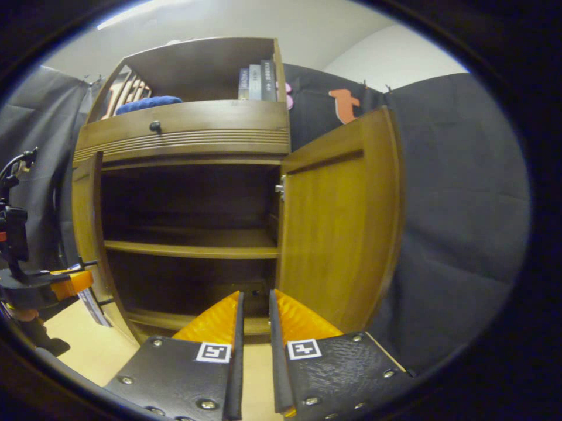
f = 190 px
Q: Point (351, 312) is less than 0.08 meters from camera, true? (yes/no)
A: No.
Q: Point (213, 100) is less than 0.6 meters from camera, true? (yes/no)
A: Yes.
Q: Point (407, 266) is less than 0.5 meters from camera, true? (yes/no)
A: No.
